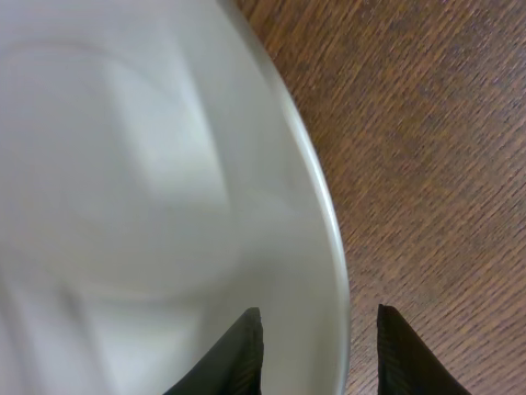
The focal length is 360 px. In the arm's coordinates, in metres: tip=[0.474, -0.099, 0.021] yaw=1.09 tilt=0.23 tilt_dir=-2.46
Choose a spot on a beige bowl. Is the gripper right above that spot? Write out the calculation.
Beige bowl: pixel (128, 188)
Where the gripper would land: (327, 276)
Gap right in the picture ≈ -0.068 m
Gap up in the picture ≈ 0.027 m
Picture right, in the arm's axes = (cos(yaw), sin(yaw)) = (cos(1.09), sin(1.09)) = (0.462, 0.887)
Picture up, in the arm's axes = (-sin(yaw), cos(yaw)) = (-0.887, 0.462)
Move = gap right · picture right + gap up · picture up = -0.068 · (0.462, 0.887) + 0.027 · (-0.887, 0.462) = (-0.055, -0.048) m
Goal = tip + move = (0.474, -0.099) + (-0.055, -0.048) = (0.419, -0.147) m
Distance to move = √((-0.055)² + (-0.048)²) = 0.073 m
Lined up (within 0.02 m)? 0.073 ≥ 0.02, so no
